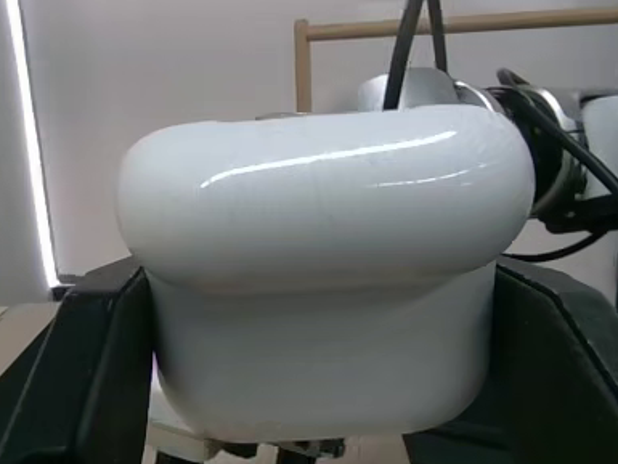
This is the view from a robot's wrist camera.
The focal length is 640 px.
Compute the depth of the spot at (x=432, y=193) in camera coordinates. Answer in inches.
3.0 in
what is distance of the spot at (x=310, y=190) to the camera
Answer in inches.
3.0 in
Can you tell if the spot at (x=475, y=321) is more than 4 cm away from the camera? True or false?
true
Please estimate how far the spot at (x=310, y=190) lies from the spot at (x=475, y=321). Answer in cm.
3.3 cm
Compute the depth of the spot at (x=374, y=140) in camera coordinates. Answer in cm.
7.9 cm
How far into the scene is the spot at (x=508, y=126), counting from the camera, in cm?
8.3 cm
